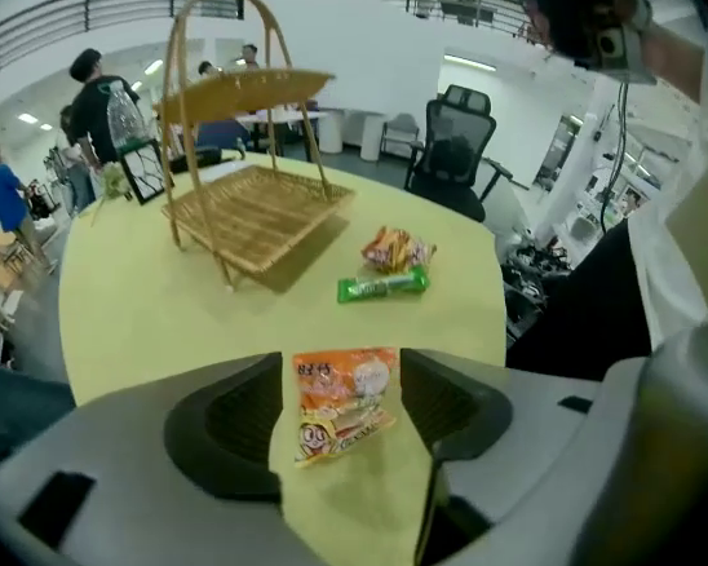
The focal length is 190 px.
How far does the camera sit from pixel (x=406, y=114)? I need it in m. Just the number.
2.232
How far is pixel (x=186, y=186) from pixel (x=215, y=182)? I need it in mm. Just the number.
220
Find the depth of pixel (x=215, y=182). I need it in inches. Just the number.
11.5
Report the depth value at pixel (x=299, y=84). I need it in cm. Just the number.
13.6
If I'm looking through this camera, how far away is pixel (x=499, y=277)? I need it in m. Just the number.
0.288
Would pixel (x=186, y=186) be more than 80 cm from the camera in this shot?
No.
